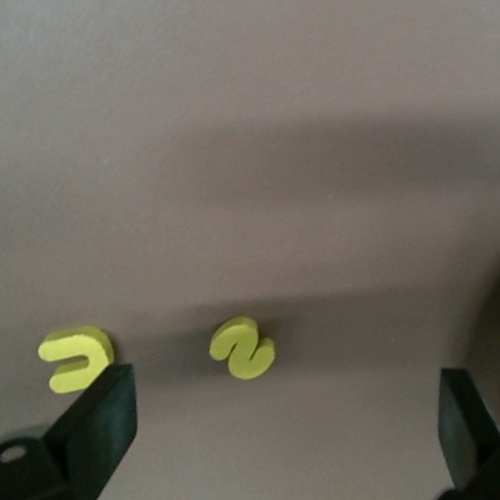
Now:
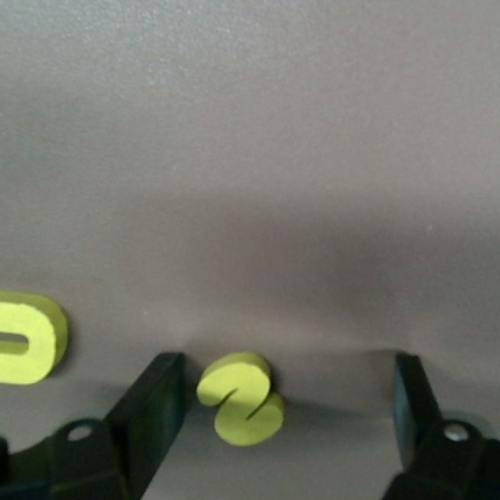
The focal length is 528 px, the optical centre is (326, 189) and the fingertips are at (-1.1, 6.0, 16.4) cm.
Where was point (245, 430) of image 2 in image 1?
[250, 367]
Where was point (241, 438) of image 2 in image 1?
[249, 373]
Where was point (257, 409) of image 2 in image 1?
[254, 352]
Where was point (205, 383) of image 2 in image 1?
[214, 345]
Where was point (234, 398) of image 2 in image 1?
[236, 349]
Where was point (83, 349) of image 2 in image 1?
[126, 351]
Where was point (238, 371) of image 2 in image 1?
[233, 332]
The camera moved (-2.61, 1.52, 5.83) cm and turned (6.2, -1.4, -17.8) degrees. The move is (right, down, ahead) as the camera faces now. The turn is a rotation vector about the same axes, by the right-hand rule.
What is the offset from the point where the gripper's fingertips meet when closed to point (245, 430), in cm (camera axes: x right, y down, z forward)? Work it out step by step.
Match in image 1: (250, 367)
Lens distortion: small
Corrected for the turn = (250, 367) rotated by (-6.2, 1.4, 17.8) degrees = (199, 400)
Disparity in x = 199 - 245 = -46 px
Pixels from centre = 199 - 326 = -127 px
Depth = (focal length · move right - pixels from centre · move ahead) / disparity = (528 · (-2.61) - (-127) · 5.83) / (-46) = (-1378.08 - (-740.41)) / (-46) = -637.67 / (-46) = 13.9 cm
Right of the camera = (x - centre x) · depth / focal length = (245 - 326) · 13.9 / 528 = -2.1 cm
Down from the camera = (y - centre y) · depth / focal length = (430 - 189) · 13.9 / 528 = 6.3 cm
Offset = (right, down, depth) - fingertips = (-2.1, 6.3, 13.9) - (-1.1, 6.0, 16.4) = (-1.0, 0.3, -2.5) cm
Between the fingers? yes
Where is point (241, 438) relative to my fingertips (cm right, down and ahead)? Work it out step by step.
Match in image 1: (249, 373)
Lens distortion: small
Corrected for the turn = (249, 373) rotated by (-6.2, 1.4, 17.8) degrees = (196, 406)
Disparity in x = 196 - 241 = -45 px
Pixels from centre = 196 - 326 = -130 px
Depth = (focal length · move right - pixels from centre · move ahead) / disparity = (528 · (-2.61) - (-130) · 5.83) / (-45) = (-1378.08 - (-757.9)) / (-45) = -620.18 / (-45) = 13.8 cm
Right of the camera = (x - centre x) · depth / focal length = (241 - 326) · 13.8 / 528 = -2.2 cm
Down from the camera = (y - centre y) · depth / focal length = (438 - 189) · 13.8 / 528 = 6.5 cm
Offset = (right, down, depth) - fingertips = (-2.2, 6.5, 13.8) - (-1.1, 6.0, 16.4) = (-1.1, 0.5, -2.6) cm
Between the fingers? maybe
